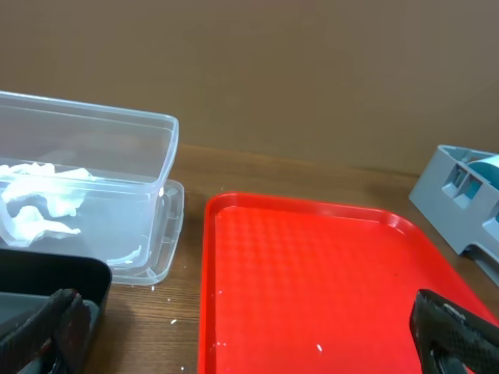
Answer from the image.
Which way, and how far, should the hand shift sideways to be centered on the white tissue at <24, 229>? A rough figure will do.

0.20 meters to the left

if the hand moves 0.1 meters straight ahead, does it still fall short of the white tissue at <24, 229>

Yep

